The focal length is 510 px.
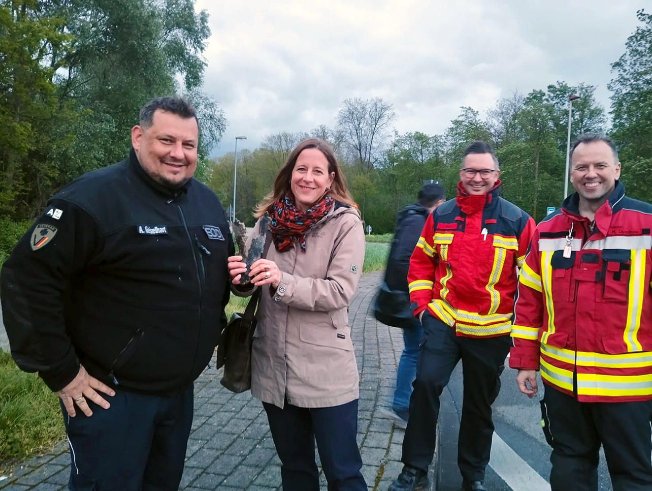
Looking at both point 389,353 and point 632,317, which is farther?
point 389,353

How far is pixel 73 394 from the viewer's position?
6.70 feet

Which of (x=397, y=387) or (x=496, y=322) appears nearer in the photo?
(x=496, y=322)

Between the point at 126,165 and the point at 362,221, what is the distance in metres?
1.25

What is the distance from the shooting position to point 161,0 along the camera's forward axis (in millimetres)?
23797

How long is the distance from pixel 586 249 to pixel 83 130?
18874 mm

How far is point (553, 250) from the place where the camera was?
2.66 metres

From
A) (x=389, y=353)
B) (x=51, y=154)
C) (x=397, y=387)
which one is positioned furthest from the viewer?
(x=51, y=154)

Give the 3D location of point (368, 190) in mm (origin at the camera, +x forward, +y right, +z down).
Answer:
(44812, 3748, -4768)

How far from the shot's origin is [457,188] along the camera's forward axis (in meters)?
3.50

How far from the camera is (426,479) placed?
10.7 feet

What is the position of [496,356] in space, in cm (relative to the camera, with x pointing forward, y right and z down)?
(320, 106, 69)

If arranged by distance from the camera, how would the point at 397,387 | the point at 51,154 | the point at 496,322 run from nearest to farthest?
the point at 496,322 → the point at 397,387 → the point at 51,154

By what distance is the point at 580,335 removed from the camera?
2484 millimetres

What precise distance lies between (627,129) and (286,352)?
36.1 metres

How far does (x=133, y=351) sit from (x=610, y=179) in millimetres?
2374

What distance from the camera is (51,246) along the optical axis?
1.92 m

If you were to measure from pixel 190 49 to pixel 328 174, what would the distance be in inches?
971

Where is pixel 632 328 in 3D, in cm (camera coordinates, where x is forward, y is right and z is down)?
(241, 144, 39)

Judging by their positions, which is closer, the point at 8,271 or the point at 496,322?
the point at 8,271

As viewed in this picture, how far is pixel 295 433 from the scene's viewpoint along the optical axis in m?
2.59

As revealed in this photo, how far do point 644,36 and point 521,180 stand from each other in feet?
39.3

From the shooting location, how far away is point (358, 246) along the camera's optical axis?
259 centimetres
